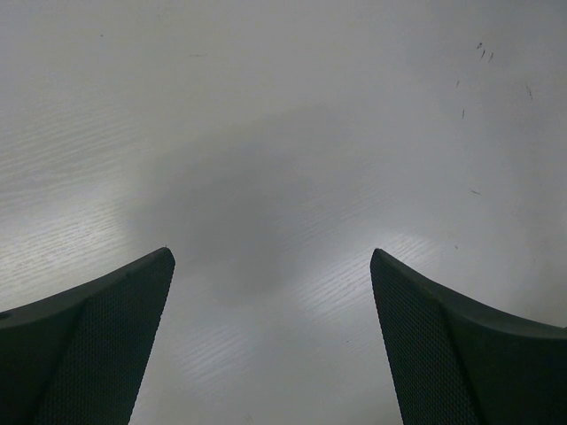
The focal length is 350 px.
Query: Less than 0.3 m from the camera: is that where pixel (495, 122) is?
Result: no
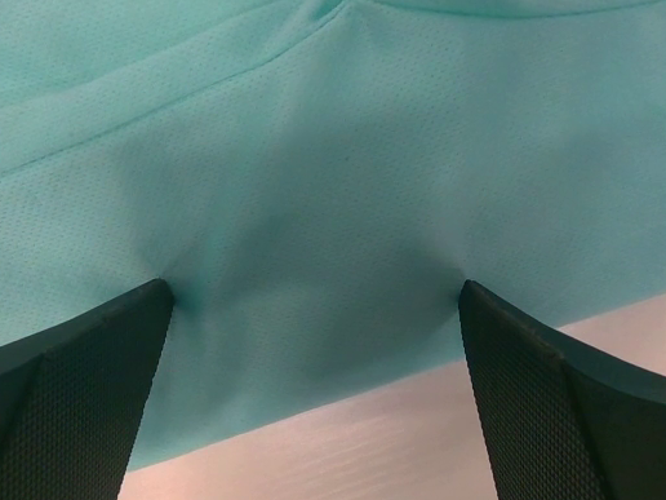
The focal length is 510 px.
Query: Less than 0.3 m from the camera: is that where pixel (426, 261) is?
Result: yes
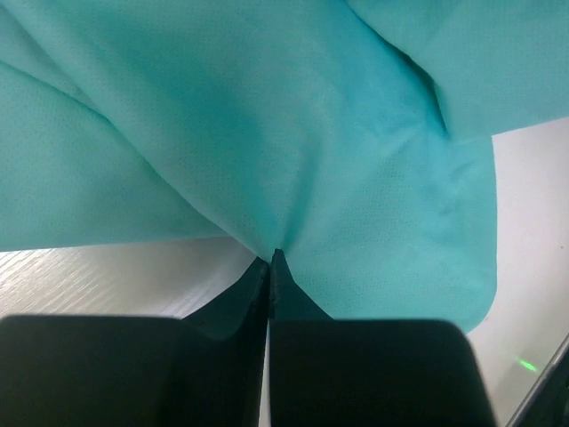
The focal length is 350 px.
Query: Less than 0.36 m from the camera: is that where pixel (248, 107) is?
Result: yes
